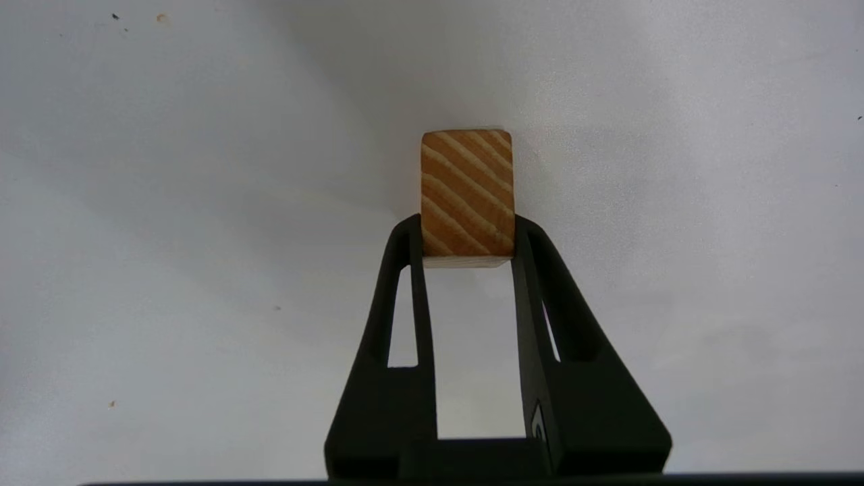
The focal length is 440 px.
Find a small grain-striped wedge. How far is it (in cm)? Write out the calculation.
Position in the image: (466, 183)
Edges: (420, 198), (513, 197)
Apparent size = √((513 − 420)² + (198 − 197)²) = 93 px
True size ≈ 2.3 cm
Depth = focal length × true size / apparent size = 440 × 2.3 / 93 = 10.9 cm
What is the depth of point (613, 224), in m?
0.144
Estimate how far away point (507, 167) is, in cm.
10.8
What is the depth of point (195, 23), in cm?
9.8
